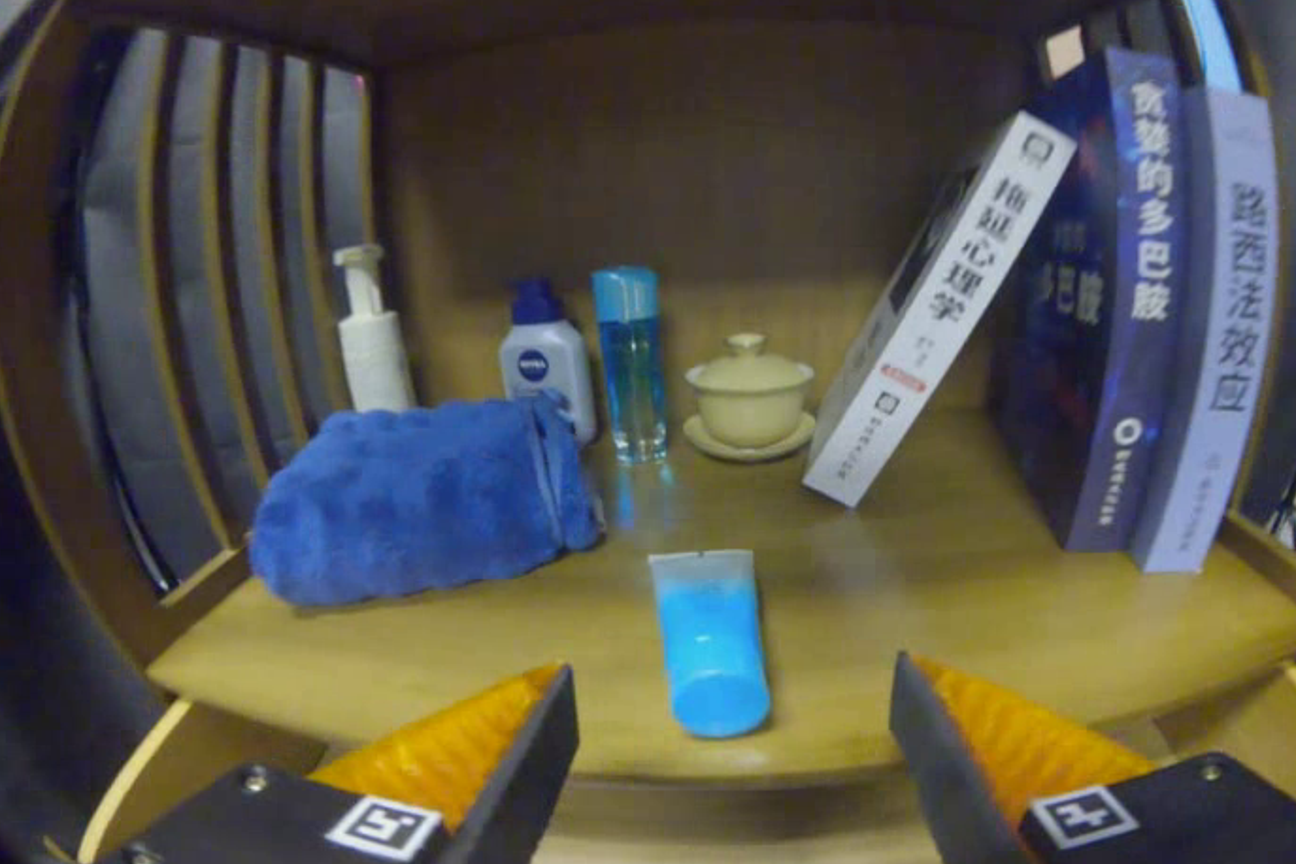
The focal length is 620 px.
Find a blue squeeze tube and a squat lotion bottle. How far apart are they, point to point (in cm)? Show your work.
Blue squeeze tube: at (710, 640), depth ~ 17.8 cm
Squat lotion bottle: at (546, 361), depth ~ 39.9 cm
Offset across the image ~ 17.8 cm
Depth offset = 39.9 - 17.8 = 22.1 cm
Straight-line distance = sqrt(offset across the image**2 + depth offset**2) = sqrt(17.8**2 + 22.1**2) = 28.4 cm
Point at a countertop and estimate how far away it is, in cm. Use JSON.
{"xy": [949, 566], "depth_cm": 26.8}
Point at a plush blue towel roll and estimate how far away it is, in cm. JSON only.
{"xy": [419, 498], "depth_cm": 23.9}
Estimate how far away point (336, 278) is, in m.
0.352
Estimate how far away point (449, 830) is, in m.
0.067
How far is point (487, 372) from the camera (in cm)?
46.5
